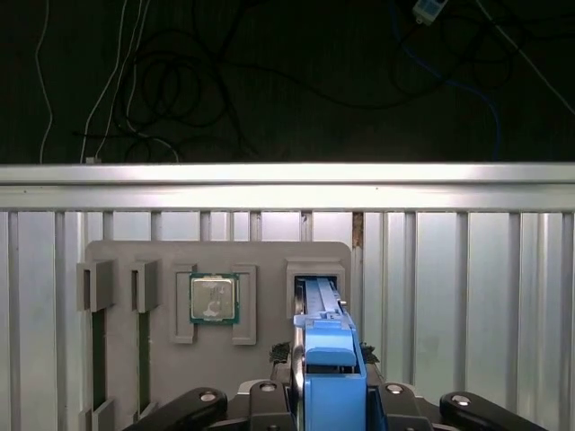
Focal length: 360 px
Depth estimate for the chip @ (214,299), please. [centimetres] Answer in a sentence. From where the picture was taken, the chip @ (214,299) is about 26.0 centimetres away.
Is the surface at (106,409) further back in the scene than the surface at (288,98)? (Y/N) N
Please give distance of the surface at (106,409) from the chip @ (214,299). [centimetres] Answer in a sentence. Measured in 3D, the distance from the surface at (106,409) to the chip @ (214,299) is 11.8 centimetres.
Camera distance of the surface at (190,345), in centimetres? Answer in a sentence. The photo places the surface at (190,345) at a depth of 27.3 centimetres.
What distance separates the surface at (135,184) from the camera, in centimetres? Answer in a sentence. Along the camera's viewing axis, the surface at (135,184) is 28.2 centimetres out.
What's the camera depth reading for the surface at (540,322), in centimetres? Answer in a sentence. The range from the camera to the surface at (540,322) is 27.0 centimetres.
